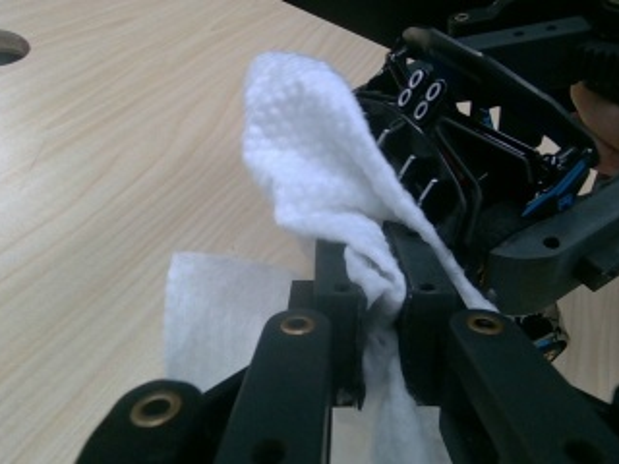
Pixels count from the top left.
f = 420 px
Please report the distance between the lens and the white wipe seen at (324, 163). 11.3cm
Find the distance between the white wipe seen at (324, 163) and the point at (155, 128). 20.4cm
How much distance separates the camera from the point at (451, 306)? 7.7cm
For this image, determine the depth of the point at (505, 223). 9.3cm
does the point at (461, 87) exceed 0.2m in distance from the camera Nope
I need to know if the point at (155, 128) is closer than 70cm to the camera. Yep
